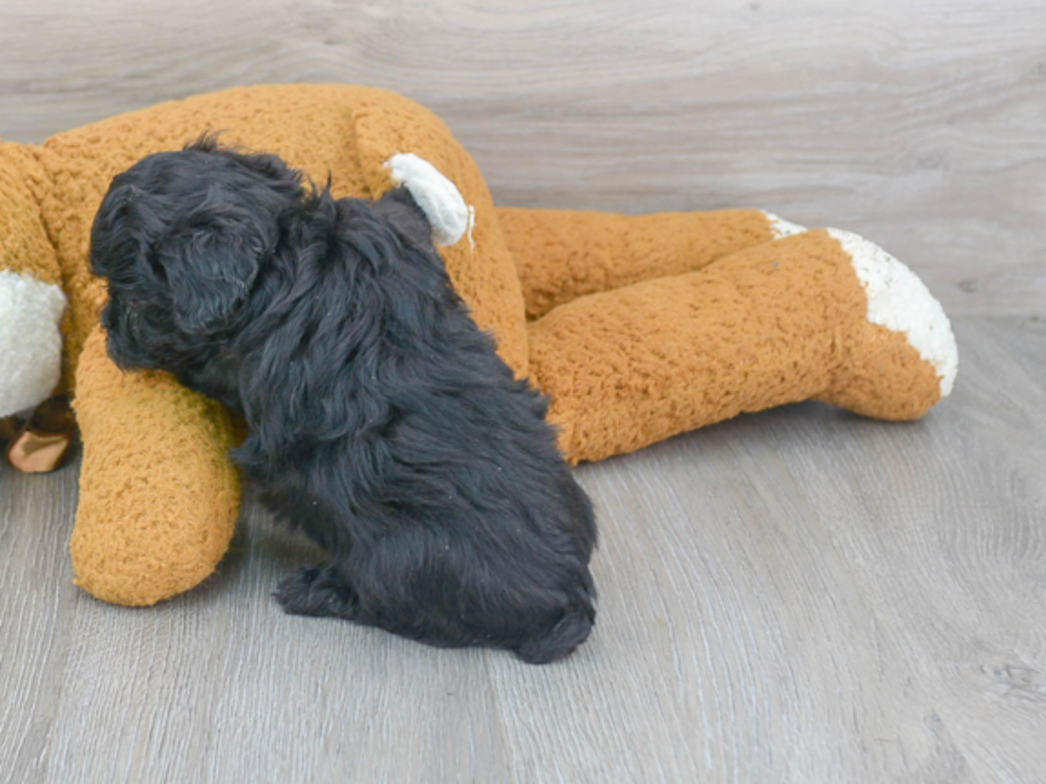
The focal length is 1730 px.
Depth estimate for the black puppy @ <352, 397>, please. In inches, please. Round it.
The camera is 31 inches from the black puppy @ <352, 397>.

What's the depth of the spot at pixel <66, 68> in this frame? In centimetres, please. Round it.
The camera is 109 centimetres from the spot at pixel <66, 68>.

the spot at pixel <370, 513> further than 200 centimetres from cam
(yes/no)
no

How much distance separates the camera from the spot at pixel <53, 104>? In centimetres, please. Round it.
It's roughly 110 centimetres from the lens.

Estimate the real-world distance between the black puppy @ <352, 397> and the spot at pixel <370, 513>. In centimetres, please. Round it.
They're about 5 centimetres apart.

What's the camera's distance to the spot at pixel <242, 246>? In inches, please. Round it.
That's 31 inches.

